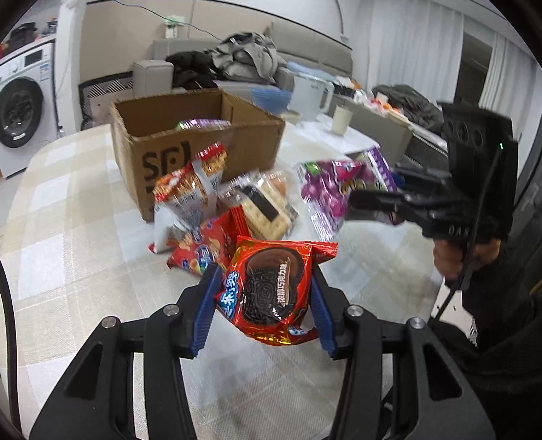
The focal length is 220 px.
Who is nearer to the camera, point (188, 225) or point (319, 94)? The nearer one is point (188, 225).
Point (195, 53): more than 0.8 m from the lens or not? Return a boolean. true
Compute the depth of point (279, 87) in camera coordinates. Estimated at 2.03 m.
Estimate depth: point (103, 97). 1.47 m.
Distance from camera: which is greater, point (162, 57) or point (187, 354)? It's point (162, 57).
Could you tell me how far apart point (195, 53) and point (188, 225) really are? roughly 1.94 m
